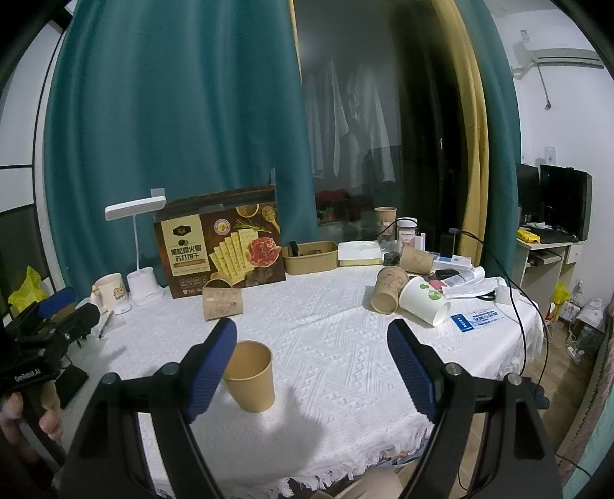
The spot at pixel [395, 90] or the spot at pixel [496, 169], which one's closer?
spot at pixel [496, 169]
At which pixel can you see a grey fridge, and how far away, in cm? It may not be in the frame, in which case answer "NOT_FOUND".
NOT_FOUND
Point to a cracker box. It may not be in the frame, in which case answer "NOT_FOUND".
[219, 242]
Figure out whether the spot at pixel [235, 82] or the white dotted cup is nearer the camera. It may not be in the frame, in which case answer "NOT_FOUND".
white dotted cup
